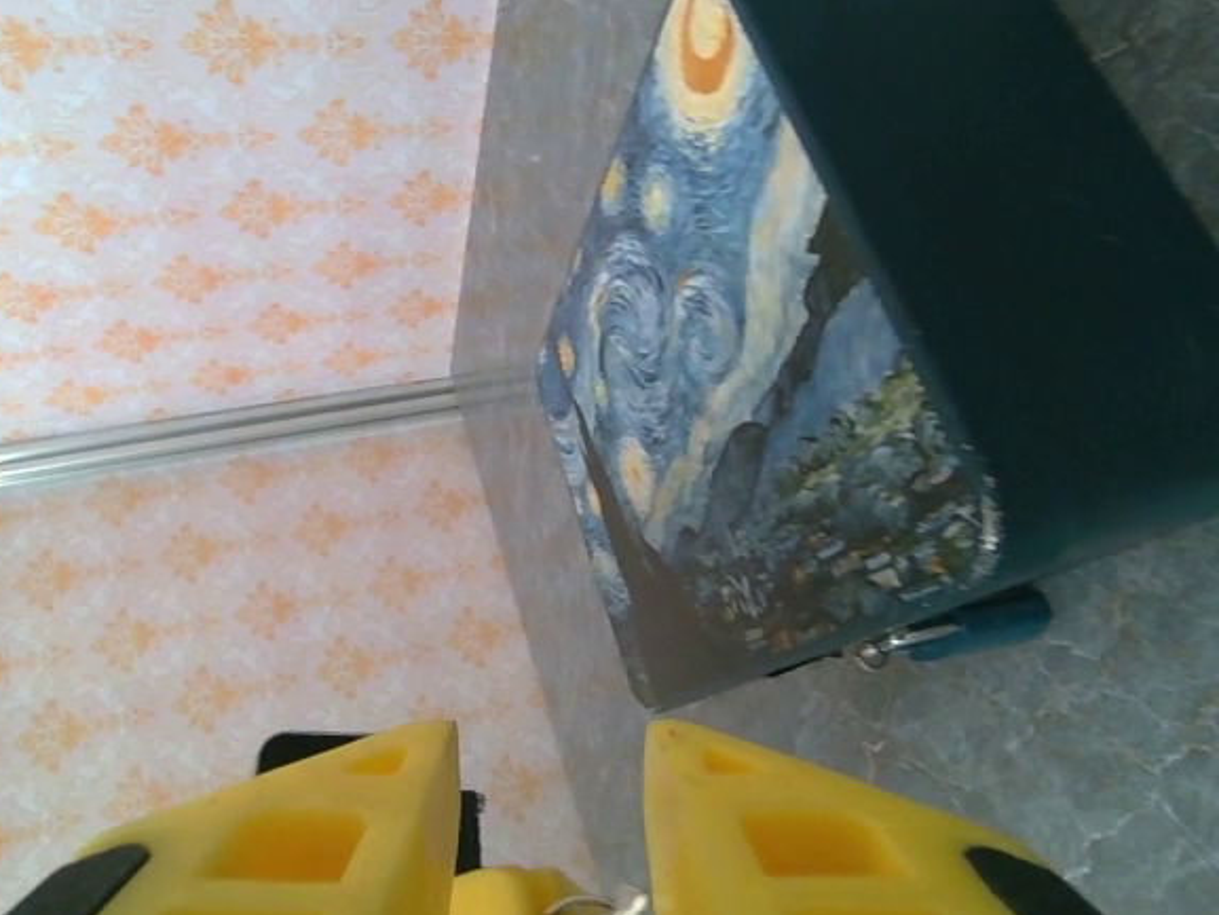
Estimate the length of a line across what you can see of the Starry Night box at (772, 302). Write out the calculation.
Physical span: about 18.3 cm
Edges: (539, 380), (1164, 172)
Span in the image = sqrt((1164 - 539)^2 + (380 - 172)^2) = 659 px
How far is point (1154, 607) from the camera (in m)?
0.171
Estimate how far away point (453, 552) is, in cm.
83.5
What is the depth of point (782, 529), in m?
0.163
